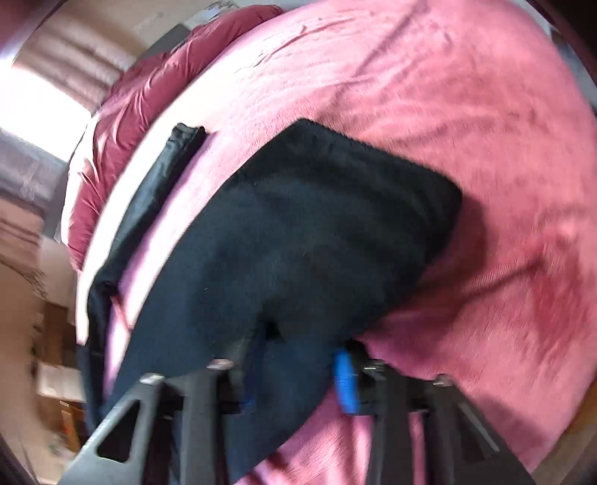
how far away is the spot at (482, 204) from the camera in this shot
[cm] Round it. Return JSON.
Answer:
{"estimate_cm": 11}
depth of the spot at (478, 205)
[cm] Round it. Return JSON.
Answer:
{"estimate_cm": 11}
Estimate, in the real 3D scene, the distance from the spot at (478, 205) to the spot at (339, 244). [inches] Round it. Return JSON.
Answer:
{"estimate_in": 4}
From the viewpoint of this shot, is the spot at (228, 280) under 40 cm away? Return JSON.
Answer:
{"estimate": true}
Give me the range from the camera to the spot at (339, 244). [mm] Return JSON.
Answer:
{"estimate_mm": 129}
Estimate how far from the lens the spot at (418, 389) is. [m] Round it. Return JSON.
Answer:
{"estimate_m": 0.07}
